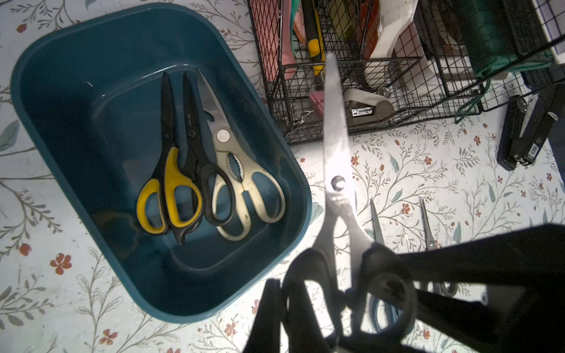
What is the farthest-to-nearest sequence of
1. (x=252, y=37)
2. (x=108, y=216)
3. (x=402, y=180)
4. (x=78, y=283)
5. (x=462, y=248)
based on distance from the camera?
1. (x=402, y=180)
2. (x=252, y=37)
3. (x=78, y=283)
4. (x=108, y=216)
5. (x=462, y=248)

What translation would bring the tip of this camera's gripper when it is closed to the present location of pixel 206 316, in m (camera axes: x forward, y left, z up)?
(0.058, 0.058, -0.052)

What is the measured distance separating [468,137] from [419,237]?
204 mm

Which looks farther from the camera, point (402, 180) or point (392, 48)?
point (402, 180)

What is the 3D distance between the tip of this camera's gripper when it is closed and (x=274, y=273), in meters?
0.152

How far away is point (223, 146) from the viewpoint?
0.750 feet

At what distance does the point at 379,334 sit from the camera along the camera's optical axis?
0.239ft

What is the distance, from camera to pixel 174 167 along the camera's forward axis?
0.677 ft

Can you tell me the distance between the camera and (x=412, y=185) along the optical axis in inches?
11.99

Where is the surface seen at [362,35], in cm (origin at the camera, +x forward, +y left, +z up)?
(22.3, -9.0, 14.8)

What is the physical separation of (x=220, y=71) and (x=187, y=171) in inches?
4.23

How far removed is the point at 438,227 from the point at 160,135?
40.6 centimetres

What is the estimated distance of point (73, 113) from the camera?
18.9 centimetres

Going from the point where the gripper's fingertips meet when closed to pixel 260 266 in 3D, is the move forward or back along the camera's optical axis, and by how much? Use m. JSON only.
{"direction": "forward", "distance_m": 0.075}

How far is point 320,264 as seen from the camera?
0.087 metres

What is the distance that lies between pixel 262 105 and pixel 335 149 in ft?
0.399

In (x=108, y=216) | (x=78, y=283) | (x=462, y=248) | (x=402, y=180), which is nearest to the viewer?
(x=462, y=248)

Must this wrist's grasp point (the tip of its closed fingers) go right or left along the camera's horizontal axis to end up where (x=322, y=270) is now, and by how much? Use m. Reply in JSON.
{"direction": "right", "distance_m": 0.017}

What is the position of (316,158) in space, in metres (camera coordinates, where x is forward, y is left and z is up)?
(0.269, -0.047, 0.022)

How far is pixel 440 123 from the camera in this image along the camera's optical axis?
33.8 cm

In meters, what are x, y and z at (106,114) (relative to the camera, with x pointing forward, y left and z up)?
(0.212, 0.188, 0.062)

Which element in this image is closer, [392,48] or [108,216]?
[108,216]

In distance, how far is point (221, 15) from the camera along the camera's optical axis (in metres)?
0.263

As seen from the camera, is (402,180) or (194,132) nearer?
(194,132)

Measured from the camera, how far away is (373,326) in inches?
10.08

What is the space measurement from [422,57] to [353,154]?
14.1 centimetres

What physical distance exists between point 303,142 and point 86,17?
0.282 m
